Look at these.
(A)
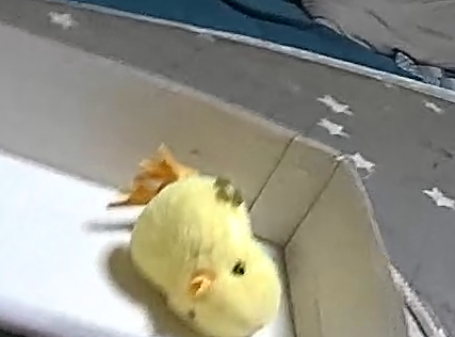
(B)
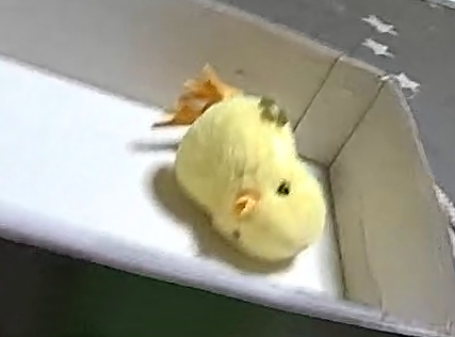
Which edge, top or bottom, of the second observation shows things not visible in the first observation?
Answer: bottom
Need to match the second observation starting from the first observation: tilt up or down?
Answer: down
